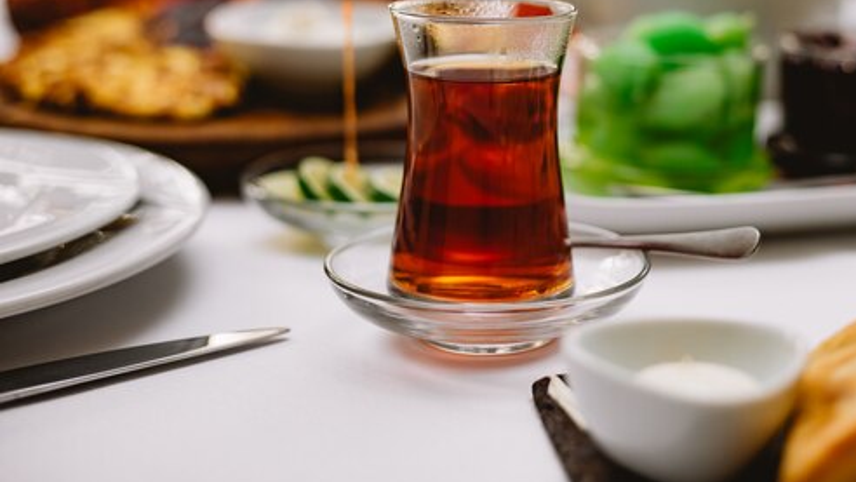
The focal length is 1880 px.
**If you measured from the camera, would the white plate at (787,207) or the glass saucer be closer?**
the glass saucer

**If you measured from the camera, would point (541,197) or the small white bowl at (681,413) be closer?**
the small white bowl at (681,413)

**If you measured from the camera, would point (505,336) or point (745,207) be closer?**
point (505,336)

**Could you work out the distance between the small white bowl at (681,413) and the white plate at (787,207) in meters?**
0.230 m

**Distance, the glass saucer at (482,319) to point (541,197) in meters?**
0.053 m

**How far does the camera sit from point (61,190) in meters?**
0.661 m

